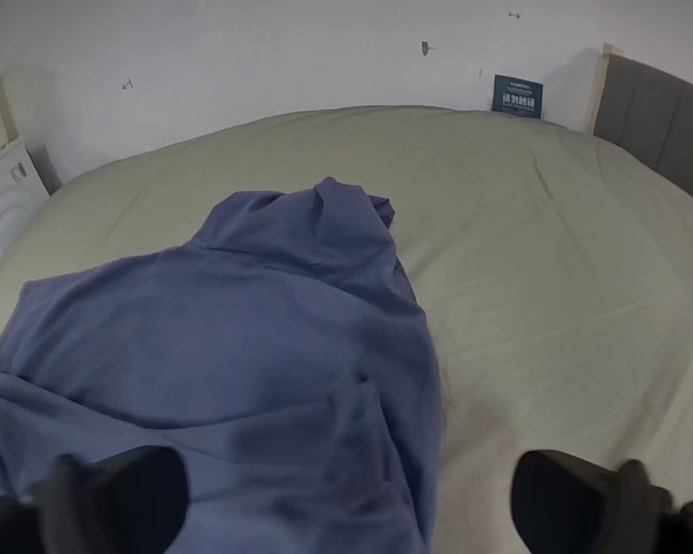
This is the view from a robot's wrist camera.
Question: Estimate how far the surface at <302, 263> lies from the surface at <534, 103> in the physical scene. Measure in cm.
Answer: 98.9 cm

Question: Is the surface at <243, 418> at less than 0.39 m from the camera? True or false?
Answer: true

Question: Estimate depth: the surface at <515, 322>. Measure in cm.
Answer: 20.3 cm

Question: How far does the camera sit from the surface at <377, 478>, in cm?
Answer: 13.2 cm

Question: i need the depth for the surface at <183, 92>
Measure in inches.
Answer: 29.3 in

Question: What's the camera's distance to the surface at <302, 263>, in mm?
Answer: 232 mm

